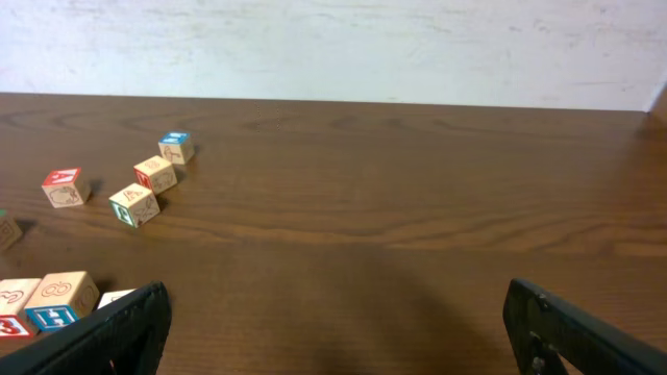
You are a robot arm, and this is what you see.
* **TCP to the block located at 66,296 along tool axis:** 11.2 cm
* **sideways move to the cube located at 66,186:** Left by 27.8 cm
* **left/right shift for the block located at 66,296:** Left by 19.0 cm
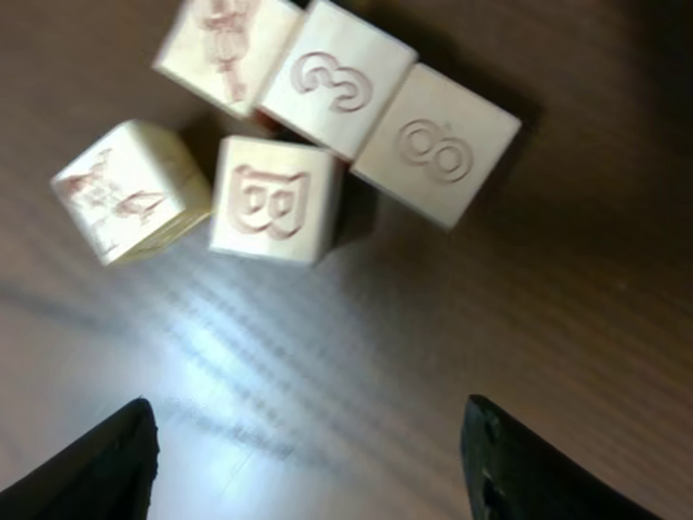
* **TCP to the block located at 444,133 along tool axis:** 4.8 cm
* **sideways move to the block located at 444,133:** Right by 3.5 cm
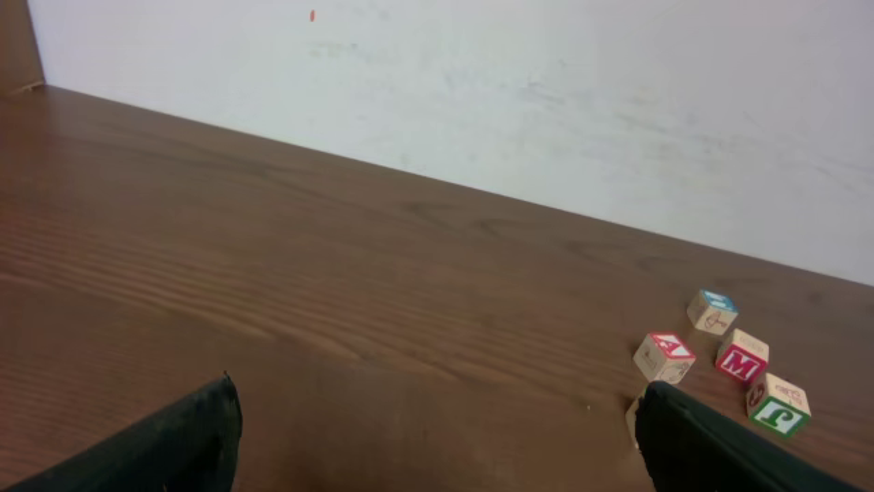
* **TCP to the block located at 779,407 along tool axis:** 17.7 cm
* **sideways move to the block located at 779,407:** Right by 26.0 cm
